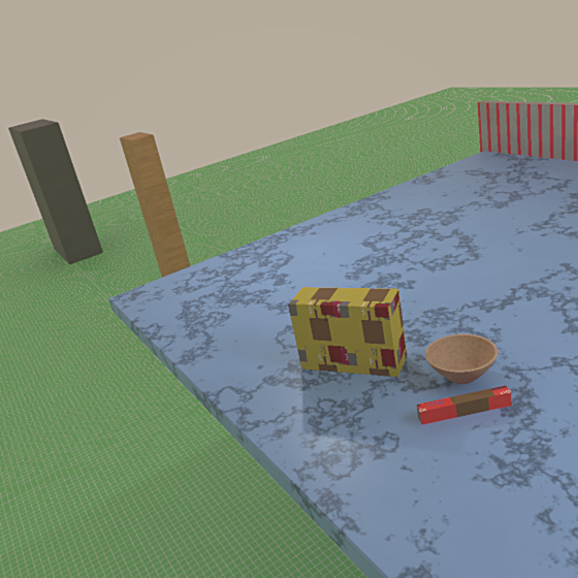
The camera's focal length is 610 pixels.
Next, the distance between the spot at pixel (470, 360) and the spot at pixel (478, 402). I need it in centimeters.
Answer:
9.2
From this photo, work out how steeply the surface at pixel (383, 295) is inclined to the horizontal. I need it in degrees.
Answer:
0
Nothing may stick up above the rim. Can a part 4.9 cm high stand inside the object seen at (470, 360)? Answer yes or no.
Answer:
no
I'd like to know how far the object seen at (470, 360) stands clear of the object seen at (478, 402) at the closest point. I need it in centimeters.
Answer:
2.1
